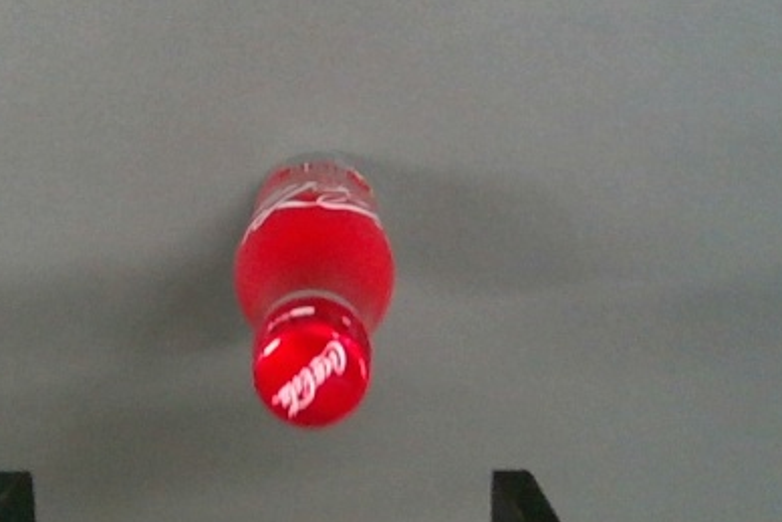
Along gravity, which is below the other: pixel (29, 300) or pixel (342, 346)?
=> Pixel (29, 300).
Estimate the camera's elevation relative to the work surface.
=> About 13.2 in.
